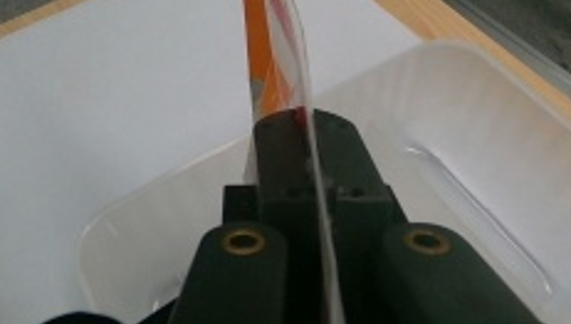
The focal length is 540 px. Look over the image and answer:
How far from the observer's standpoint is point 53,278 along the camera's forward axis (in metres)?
0.320

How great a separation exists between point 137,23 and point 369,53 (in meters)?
0.191

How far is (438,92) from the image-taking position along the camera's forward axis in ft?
1.052

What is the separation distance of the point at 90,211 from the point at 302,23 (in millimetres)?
219

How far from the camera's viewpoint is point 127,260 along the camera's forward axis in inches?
10.79

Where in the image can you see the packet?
(275,35)

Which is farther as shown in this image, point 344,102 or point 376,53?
point 376,53

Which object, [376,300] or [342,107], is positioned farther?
[342,107]

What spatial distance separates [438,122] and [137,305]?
21.1cm

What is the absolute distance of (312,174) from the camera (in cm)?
8.3

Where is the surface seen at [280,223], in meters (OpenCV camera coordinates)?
(-0.001, 0.009, 0.078)

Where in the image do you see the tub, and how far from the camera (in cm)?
(525, 162), 30.0 cm

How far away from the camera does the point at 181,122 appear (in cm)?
38.2

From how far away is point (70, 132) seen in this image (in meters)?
0.375

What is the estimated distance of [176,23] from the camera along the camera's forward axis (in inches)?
17.02

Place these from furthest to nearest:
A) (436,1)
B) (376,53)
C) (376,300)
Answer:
1. (436,1)
2. (376,53)
3. (376,300)

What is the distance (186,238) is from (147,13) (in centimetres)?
22.6

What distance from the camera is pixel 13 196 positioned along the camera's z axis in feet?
1.140

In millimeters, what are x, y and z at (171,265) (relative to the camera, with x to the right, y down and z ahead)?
(-66, 59, 311)
